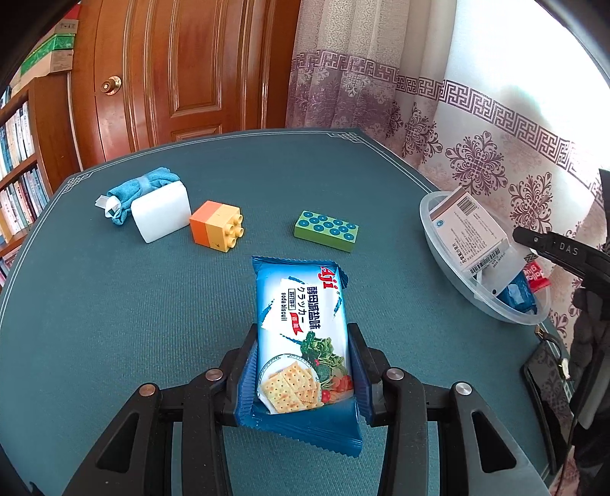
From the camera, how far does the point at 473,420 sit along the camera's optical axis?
50mm

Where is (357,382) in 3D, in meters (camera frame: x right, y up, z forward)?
(0.021, -0.047, 0.087)

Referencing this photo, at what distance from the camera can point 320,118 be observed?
492 millimetres

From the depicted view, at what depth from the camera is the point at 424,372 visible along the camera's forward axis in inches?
5.99

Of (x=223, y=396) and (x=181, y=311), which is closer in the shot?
(x=223, y=396)

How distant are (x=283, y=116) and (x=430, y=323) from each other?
88.6 centimetres

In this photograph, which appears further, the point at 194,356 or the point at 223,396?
the point at 194,356

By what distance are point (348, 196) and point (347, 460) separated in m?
0.29

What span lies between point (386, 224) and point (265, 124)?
0.75m

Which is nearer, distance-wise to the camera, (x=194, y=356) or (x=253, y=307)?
(x=194, y=356)

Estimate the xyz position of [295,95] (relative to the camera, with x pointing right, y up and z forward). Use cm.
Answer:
(-3.2, 46.6, 50.9)

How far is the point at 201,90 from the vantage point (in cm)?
57.6

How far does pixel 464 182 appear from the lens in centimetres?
37.2

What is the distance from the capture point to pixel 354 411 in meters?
0.09

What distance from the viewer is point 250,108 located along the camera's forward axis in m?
0.70

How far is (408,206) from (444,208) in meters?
0.08

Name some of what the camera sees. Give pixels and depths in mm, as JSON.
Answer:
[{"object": "blue cloth", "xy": [141, 187], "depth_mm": 218}, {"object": "orange-yellow block", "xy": [217, 226], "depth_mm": 188}, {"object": "green studded block", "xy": [326, 230], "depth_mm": 224}, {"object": "white block", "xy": [162, 216], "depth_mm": 198}, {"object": "blue soda biscuit packet", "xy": [301, 324], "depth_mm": 109}, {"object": "bowl", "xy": [450, 267], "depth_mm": 188}]

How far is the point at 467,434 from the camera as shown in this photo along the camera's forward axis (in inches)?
1.67
